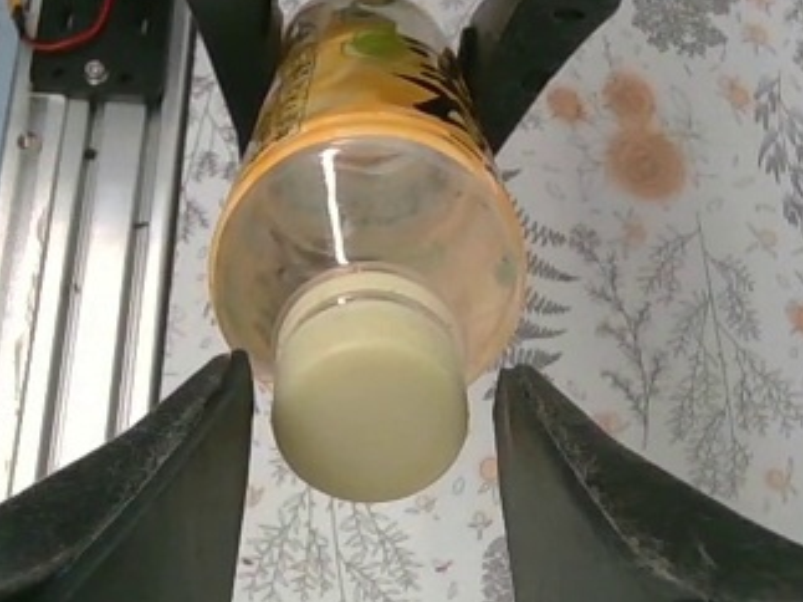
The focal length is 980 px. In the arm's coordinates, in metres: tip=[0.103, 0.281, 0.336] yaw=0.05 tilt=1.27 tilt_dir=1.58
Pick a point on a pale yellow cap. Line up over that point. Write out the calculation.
Pale yellow cap: pixel (369, 384)
Going straight down, the gripper lands at: (371, 383)
Offset right in the image ≈ 0.000 m
Offset up in the image ≈ -0.002 m
Image right, in the arm's axes = (cos(yaw), sin(yaw)) = (cos(0.05), sin(0.05)) = (0.999, 0.050)
Image up, in the arm's axes = (-sin(yaw), cos(yaw)) = (-0.050, 0.999)
Move = offset right × image right + offset up × image up = 0.000 × (0.999, 0.050) + (-0.002) × (-0.050, 0.999) = (0.000, -0.002) m
Goal = tip + move = (0.103, 0.281) + (0.000, -0.002) = (0.103, 0.279) m
Distance to move = √(0.000² + (-0.002)²) = 0.002 m
Lined up before the move (within 0.02 m)? 0.002 < 0.02, so yes
